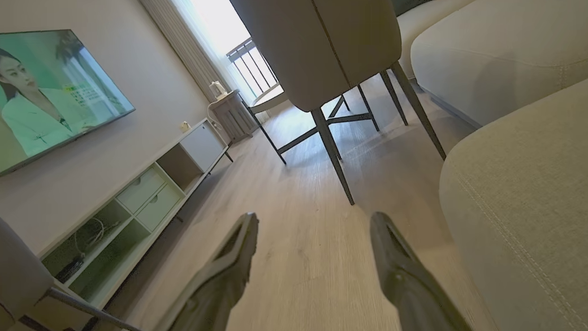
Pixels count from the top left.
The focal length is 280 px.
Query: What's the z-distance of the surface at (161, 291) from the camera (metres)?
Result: Approx. 1.424m.
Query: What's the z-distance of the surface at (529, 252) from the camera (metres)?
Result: Approx. 0.248m.
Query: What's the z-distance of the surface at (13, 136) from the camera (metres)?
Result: Approx. 1.655m.
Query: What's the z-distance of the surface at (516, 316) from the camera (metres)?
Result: Approx. 0.266m.
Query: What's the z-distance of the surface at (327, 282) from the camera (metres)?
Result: Approx. 0.834m.
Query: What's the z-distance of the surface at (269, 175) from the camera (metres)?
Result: Approx. 1.933m.
